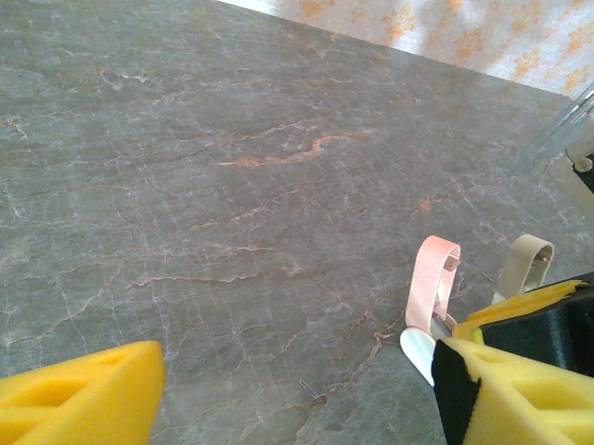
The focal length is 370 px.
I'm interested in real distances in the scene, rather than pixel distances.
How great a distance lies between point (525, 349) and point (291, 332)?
115 mm

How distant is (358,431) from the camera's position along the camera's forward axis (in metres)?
0.187

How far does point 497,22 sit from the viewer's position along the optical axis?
23.10 inches

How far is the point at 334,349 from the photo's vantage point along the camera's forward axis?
0.697ft

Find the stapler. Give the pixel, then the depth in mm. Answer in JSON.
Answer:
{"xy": [434, 283], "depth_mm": 202}

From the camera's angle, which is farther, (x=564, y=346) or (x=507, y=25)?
(x=507, y=25)

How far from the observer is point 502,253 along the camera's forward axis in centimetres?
32.6

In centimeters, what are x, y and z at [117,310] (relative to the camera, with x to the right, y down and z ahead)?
(-9.0, 4.5, 18.6)

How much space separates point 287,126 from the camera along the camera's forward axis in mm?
342

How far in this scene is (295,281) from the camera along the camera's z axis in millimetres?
234

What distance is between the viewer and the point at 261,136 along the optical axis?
31.8 centimetres

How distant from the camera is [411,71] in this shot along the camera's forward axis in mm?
540

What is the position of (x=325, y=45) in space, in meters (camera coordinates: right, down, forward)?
(0.045, -0.242, 0.495)

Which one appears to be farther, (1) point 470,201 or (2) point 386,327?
(1) point 470,201

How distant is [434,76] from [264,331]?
51.4 cm

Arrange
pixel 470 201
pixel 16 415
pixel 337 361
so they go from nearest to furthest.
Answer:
1. pixel 16 415
2. pixel 337 361
3. pixel 470 201

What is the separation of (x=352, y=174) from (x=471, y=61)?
1.542 ft

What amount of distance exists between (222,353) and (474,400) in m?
0.143
